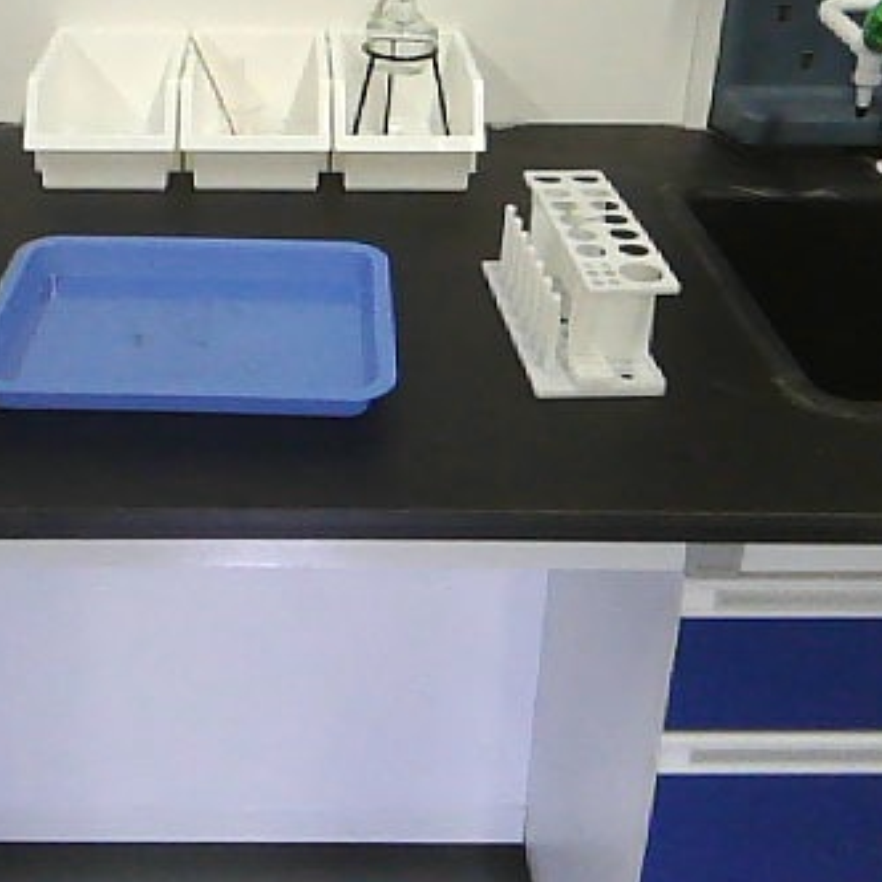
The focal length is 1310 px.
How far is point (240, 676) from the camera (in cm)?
145.8
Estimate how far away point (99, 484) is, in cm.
91.1
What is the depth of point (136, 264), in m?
1.205
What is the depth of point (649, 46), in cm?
153.3
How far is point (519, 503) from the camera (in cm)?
91.7
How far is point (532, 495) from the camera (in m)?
0.908
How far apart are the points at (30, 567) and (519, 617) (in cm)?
53.4
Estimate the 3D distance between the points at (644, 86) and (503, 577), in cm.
59.5
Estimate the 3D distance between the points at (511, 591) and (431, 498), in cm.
55.0
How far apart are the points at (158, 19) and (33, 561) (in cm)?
63.2
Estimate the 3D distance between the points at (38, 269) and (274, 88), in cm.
48.7
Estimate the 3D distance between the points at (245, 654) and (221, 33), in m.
0.707
